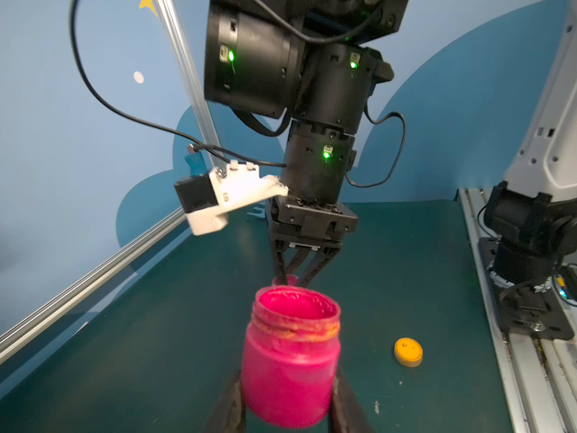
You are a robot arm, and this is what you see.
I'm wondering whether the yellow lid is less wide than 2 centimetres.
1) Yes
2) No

2)

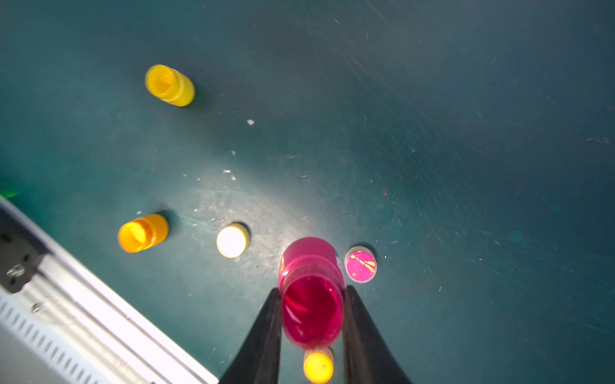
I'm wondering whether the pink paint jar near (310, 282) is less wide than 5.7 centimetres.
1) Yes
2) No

1)

